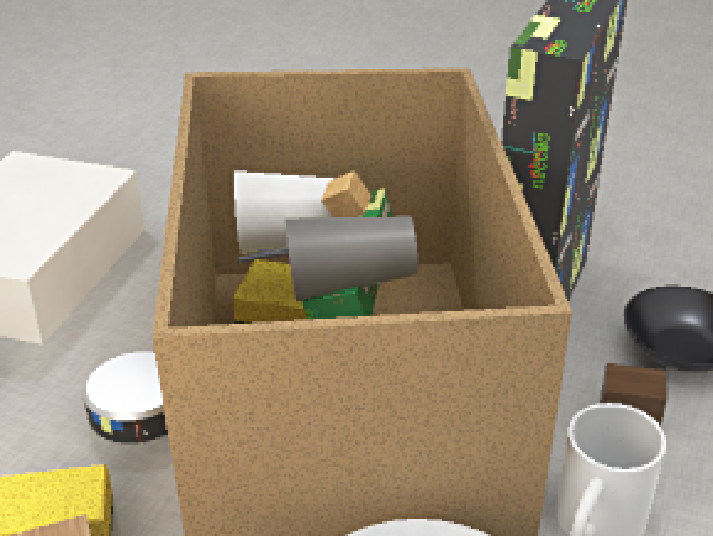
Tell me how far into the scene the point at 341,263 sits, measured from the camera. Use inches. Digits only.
30.8
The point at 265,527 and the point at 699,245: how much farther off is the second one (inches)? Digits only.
14.6
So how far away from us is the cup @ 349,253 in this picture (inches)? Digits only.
30.8
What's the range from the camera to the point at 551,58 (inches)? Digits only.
30.0
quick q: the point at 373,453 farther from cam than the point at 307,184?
no
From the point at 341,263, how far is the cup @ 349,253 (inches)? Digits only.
0.4
